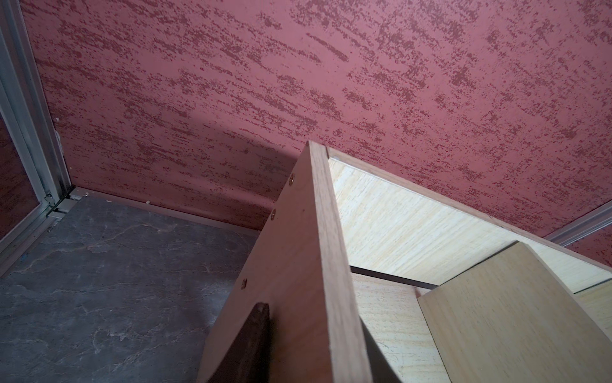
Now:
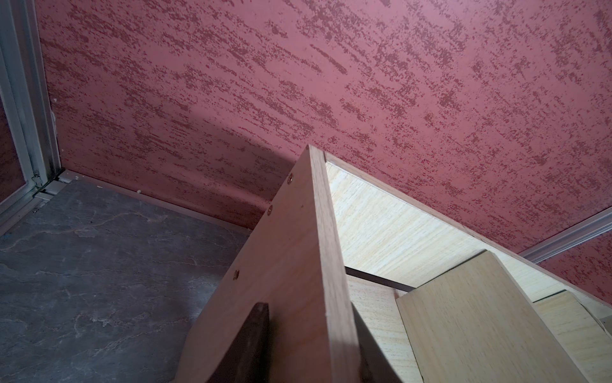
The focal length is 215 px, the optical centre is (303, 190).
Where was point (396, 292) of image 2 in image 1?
[417, 290]
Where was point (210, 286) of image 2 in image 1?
[223, 292]
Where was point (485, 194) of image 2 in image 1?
[507, 176]
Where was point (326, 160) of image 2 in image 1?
[329, 156]
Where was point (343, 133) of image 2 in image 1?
[348, 125]
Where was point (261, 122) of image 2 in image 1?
[262, 121]
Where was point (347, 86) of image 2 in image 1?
[349, 74]
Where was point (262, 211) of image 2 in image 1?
[269, 213]
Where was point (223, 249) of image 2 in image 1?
[235, 254]
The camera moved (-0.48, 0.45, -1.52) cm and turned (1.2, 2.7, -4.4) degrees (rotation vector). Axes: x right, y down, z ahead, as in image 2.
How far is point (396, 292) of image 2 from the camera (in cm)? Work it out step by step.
Match in image 1: (417, 290)
Lens distortion: small
Corrected for the turn = (417, 290) rotated by (-1.2, -2.7, 4.4) degrees = (397, 301)
Shift in y = 301 - 292 = 9 px, too small to triangulate
Estimated depth ~ 27.3 cm
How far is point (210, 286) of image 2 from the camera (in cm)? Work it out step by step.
Match in image 1: (223, 292)
Lens distortion: small
Corrected for the turn = (223, 292) rotated by (-1.2, -2.7, 4.4) degrees = (202, 293)
Shift in x = 202 - 210 = -8 px, too small to triangulate
Estimated depth ~ 39.5 cm
